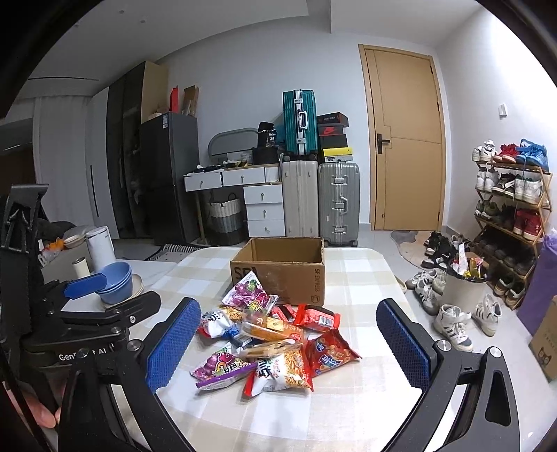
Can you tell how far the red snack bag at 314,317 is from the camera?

40.7 centimeters

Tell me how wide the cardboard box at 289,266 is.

22.1 centimeters

